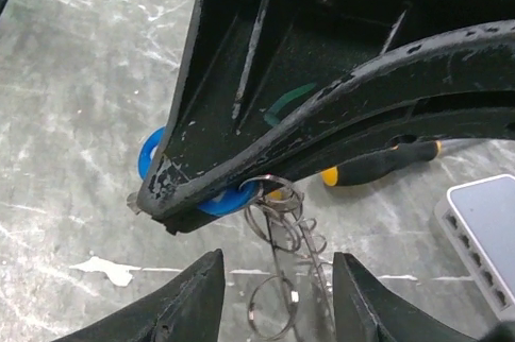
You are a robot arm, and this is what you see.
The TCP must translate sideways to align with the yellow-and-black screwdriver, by 6.0 centimetres right.
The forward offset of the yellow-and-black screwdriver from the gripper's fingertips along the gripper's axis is 15.1 centimetres.
